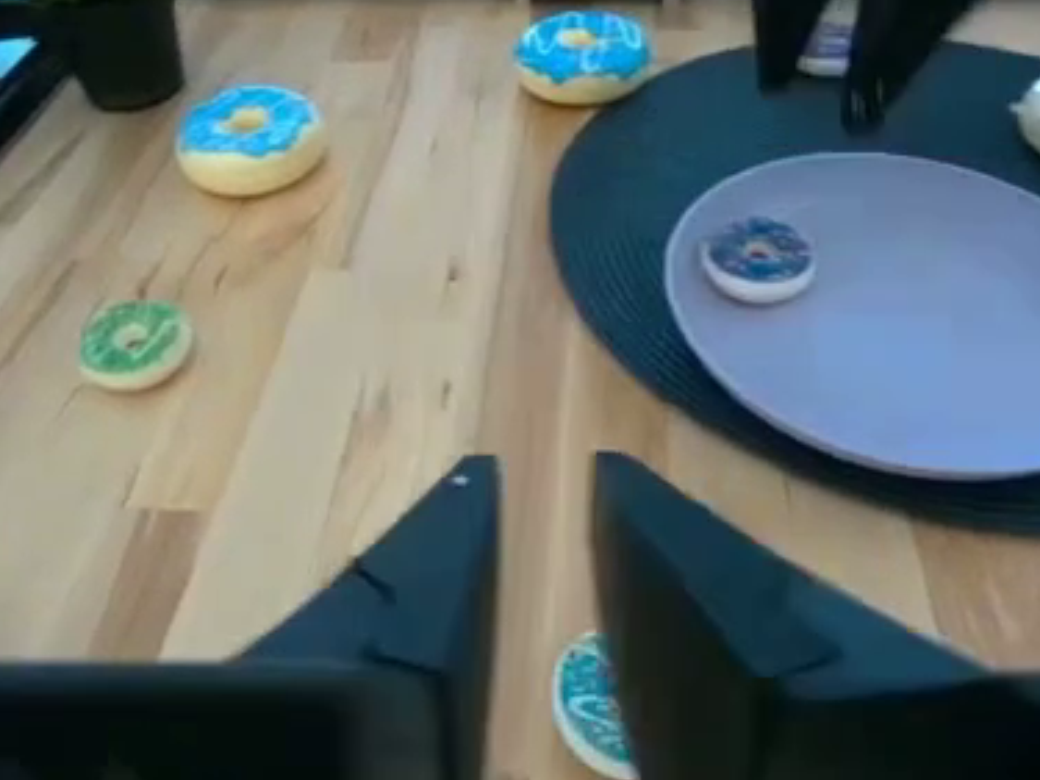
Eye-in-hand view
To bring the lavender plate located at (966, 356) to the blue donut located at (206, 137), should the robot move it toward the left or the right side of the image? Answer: left
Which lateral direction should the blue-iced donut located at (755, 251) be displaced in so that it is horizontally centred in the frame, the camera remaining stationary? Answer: left
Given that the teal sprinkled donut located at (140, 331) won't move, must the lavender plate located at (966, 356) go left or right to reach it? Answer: left
